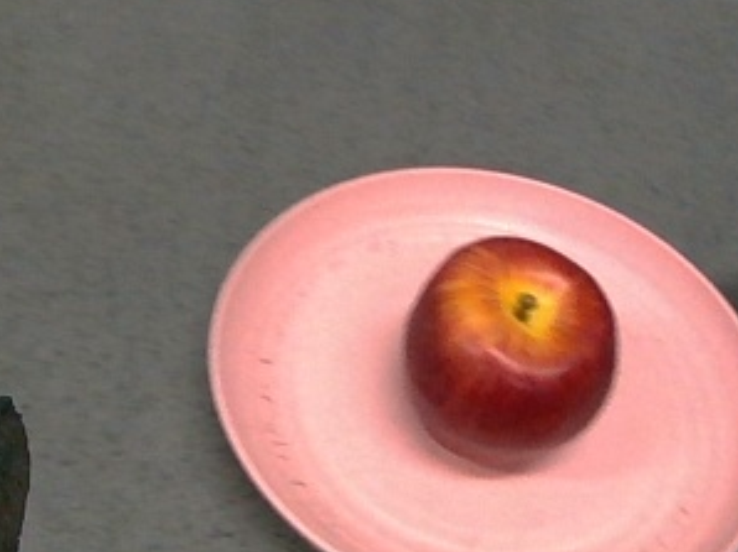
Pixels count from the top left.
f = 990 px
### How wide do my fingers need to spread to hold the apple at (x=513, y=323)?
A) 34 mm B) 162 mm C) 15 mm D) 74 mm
D

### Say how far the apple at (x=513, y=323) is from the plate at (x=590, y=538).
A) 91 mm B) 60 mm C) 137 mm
A

